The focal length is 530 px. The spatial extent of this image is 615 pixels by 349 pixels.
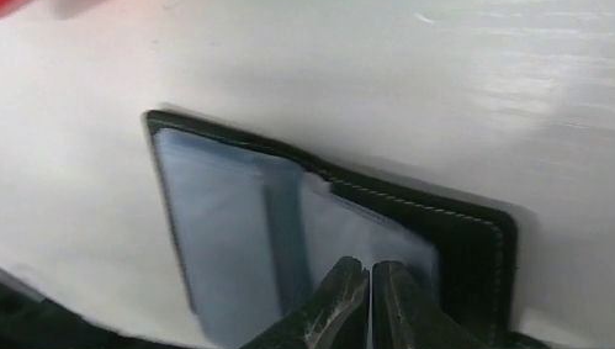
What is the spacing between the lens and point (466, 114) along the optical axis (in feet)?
0.43

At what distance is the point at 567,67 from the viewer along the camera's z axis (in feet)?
0.36

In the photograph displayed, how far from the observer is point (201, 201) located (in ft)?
0.69

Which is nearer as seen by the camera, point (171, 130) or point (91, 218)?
point (171, 130)

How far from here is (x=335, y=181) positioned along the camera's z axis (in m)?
0.16

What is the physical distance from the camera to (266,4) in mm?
166

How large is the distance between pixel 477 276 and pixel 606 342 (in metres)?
0.04

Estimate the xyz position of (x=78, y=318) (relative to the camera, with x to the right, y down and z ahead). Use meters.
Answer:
(-0.070, 0.045, 0.171)

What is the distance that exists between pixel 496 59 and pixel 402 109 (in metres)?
0.03

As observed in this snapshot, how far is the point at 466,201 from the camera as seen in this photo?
0.14 meters

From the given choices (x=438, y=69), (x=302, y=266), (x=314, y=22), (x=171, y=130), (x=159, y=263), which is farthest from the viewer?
(x=159, y=263)

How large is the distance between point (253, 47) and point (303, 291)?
0.09 m

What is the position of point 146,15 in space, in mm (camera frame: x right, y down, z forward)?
(-59, -59, 210)

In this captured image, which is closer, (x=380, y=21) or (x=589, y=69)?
(x=589, y=69)

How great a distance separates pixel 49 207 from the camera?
35.9cm

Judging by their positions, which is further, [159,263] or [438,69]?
[159,263]

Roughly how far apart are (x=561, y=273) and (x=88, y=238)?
28.6 centimetres

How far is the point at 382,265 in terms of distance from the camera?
135mm

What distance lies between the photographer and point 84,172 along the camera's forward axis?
30.1cm

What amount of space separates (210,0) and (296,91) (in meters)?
0.04

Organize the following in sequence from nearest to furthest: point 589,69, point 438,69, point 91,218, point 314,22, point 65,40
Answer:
point 589,69
point 438,69
point 314,22
point 65,40
point 91,218

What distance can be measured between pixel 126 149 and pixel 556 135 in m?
0.20

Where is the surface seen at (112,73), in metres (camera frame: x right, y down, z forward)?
(-0.082, -0.043, 0.243)
